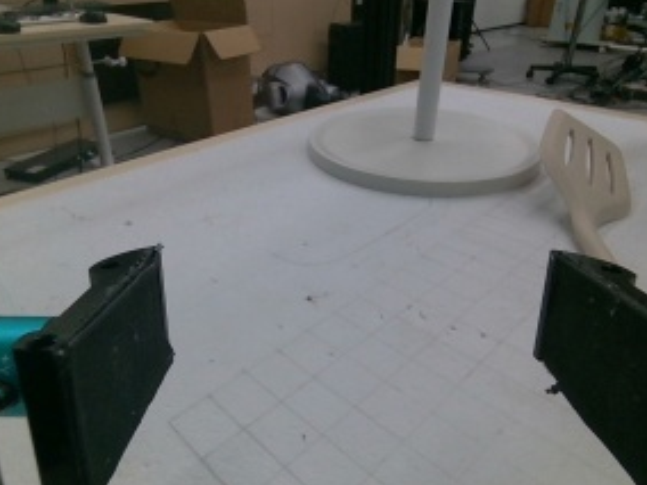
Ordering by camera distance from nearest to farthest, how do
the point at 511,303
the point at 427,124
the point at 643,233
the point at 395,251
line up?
the point at 511,303
the point at 395,251
the point at 643,233
the point at 427,124

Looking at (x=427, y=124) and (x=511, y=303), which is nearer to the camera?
(x=511, y=303)

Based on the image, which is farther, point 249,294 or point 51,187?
point 51,187

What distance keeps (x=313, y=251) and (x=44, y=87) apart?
68.81 inches

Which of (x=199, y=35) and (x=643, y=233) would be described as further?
(x=199, y=35)

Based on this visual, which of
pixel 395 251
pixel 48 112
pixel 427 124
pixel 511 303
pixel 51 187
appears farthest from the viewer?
pixel 48 112

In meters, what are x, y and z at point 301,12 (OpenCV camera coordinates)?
(-0.138, -1.444, 3.121)

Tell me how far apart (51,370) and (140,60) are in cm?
256.5

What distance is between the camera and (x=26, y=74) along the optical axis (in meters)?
1.979

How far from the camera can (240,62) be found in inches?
89.16

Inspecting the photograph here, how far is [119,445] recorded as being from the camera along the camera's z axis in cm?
7.9

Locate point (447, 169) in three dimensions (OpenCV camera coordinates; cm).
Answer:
(9.7, -5.7, 39.5)

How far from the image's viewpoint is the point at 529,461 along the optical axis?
0.182m

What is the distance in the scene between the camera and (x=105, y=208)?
0.360 meters

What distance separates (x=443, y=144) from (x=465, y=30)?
359.2 cm

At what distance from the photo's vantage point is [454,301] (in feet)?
0.871

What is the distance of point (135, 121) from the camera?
8.344 ft

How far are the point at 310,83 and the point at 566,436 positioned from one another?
253.4 centimetres

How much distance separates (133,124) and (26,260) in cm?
246.4

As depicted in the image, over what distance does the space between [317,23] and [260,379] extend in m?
3.374

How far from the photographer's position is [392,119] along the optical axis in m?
0.511

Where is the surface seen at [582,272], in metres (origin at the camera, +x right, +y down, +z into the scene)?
(0.047, 0.005, 0.092)

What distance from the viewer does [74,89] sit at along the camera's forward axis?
1.736 meters
